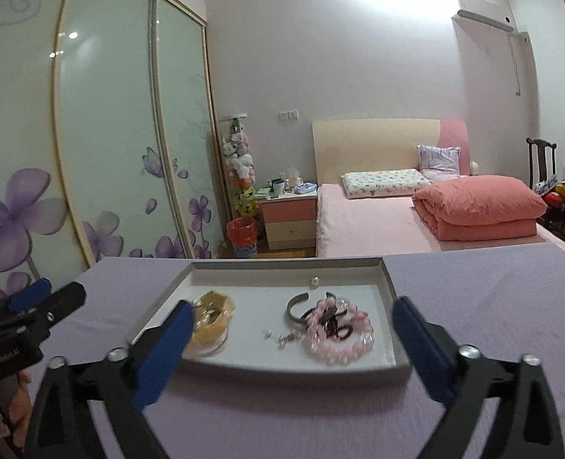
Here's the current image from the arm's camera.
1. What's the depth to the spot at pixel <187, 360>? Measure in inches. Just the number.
8.8
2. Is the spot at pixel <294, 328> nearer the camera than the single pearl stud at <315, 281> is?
Yes.
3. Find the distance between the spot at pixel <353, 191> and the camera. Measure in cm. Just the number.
173.2
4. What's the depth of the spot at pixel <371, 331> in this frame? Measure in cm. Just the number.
26.7
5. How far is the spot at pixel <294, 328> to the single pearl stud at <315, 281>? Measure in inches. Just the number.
3.9
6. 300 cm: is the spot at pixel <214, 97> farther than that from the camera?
No.
